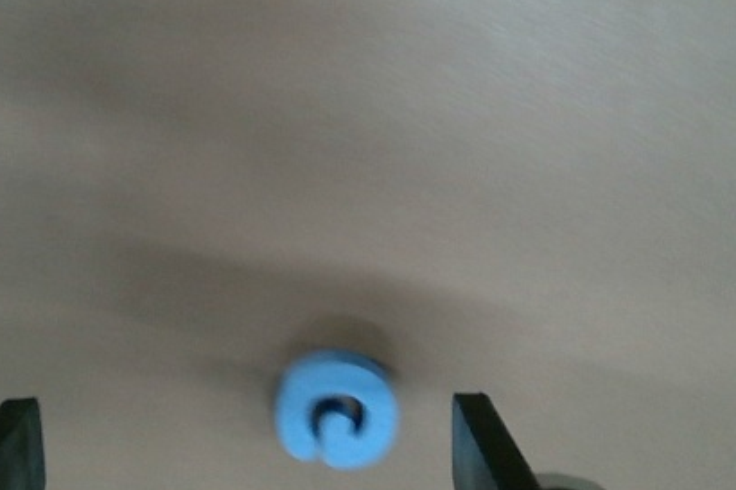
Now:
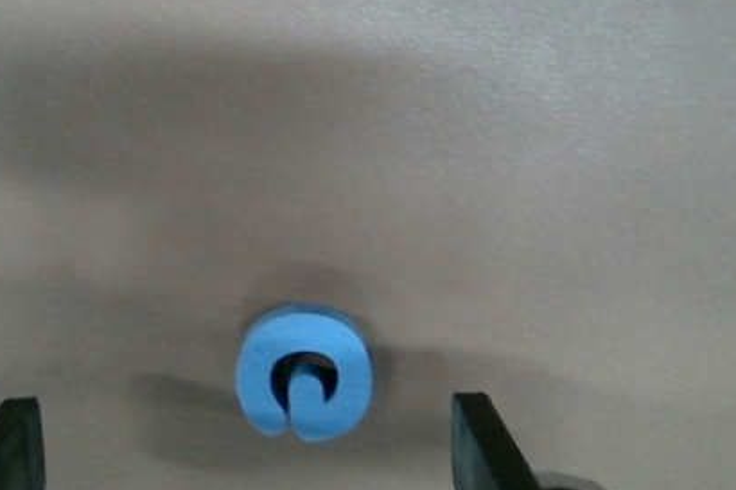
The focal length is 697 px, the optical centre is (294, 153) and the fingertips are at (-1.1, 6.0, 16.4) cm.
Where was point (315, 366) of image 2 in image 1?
[346, 407]
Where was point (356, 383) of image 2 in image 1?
[381, 423]
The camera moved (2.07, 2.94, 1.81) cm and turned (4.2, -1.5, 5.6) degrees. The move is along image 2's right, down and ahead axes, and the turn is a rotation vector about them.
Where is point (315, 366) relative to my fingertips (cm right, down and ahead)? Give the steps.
In image 1: (346, 407)
Lens distortion: small
With the camera's turn undone = (346, 407) rotated by (-4.2, 1.5, -5.6) degrees = (394, 460)
Parallax in y = 460 - 366 = 94 px
Pixels from centre = 460 - 153 = 307 px
Depth = (focal length × move down - pixels from centre × move ahead) / parallax = (697 × 2.94 - 307 × 1.81) / 94 = (2049.18 - 555.67) / 94 = 1493.51 / 94 = 15.9 cm
Right of the camera = (x - centre x) × depth / focal length = (315 - 294) × 15.9 / 697 = 0.5 cm
Down from the camera = (y - centre y) × depth / focal length = (366 - 153) × 15.9 / 697 = 4.9 cm
Offset = (right, down, depth) - fingertips = (0.5, 4.9, 15.9) - (-1.1, 6.0, 16.4) = (1.6, -1.1, -0.5) cm
Would the fingertips close on that exact spot? maybe
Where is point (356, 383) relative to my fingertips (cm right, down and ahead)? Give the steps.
In image 1: (381, 423)
Lens distortion: small
With the camera's turn undone = (381, 423) rotated by (-4.2, 1.5, -5.6) degrees = (432, 474)
Parallax in y = 474 - 383 = 91 px
Pixels from centre = 474 - 153 = 321 px
Depth = (focal length × move down - pixels from centre × move ahead) / parallax = (697 × 2.94 - 321 × 1.81) / 91 = (2049.18 - 581.01) / 91 = 1468.17 / 91 = 16.1 cm
Right of the camera = (x - centre x) × depth / focal length = (356 - 294) × 16.1 / 697 = 1.4 cm
Down from the camera = (y - centre y) × depth / focal length = (383 - 153) × 16.1 / 697 = 5.3 cm
Offset = (right, down, depth) - fingertips = (1.4, 5.3, 16.1) - (-1.1, 6.0, 16.4) = (2.5, -0.7, -0.3) cm
Would the fingertips close on that exact spot? maybe
